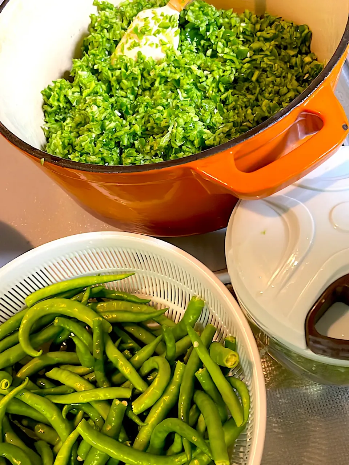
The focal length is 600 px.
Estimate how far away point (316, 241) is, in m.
0.409
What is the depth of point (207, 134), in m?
0.471
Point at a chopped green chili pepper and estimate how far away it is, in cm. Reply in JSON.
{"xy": [72, 286], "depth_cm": 49.0}
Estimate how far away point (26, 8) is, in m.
0.506
